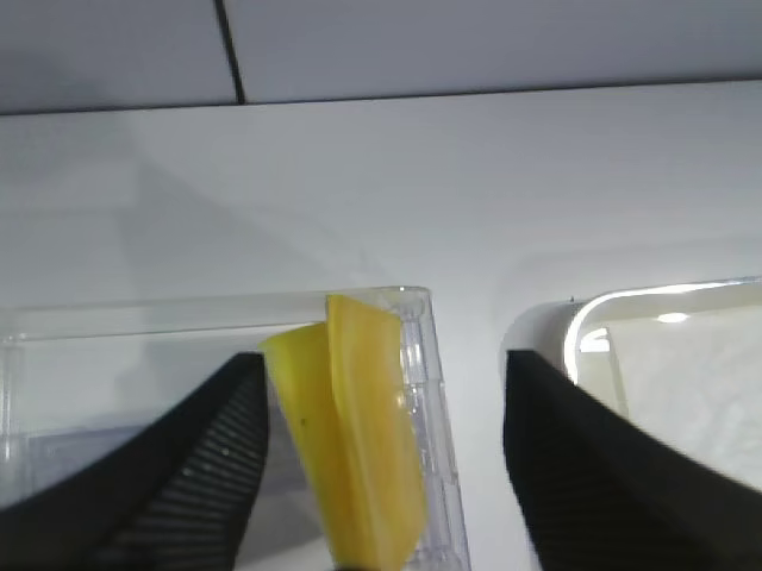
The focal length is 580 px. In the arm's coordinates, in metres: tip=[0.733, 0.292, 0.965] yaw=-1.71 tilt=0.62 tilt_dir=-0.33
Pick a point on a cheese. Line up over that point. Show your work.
Cheese: pixel (363, 440)
Spot straight below the gripper: (357, 395)
Error right in the picture ≈ 0.002 m
Error up in the picture ≈ -0.015 m
Picture right, in the arm's axes = (cos(yaw), sin(yaw)) = (cos(-1.71), sin(-1.71)) = (-0.139, -0.990)
Picture up, in the arm's axes = (-sin(yaw), cos(yaw)) = (0.990, -0.139)
Move = error right × picture right + error up × picture up = 0.002 × (-0.139, -0.990) + (-0.015) × (0.990, -0.139) = (-0.015, 0.000) m
Goal = tip + move = (0.733, 0.292) + (-0.015, 0.000) = (0.718, 0.292) m
Distance to move = √((-0.015)² + 0.000²) = 0.015 m
Lined up before moving (within 0.02 m)? 0.015 < 0.02, so yes
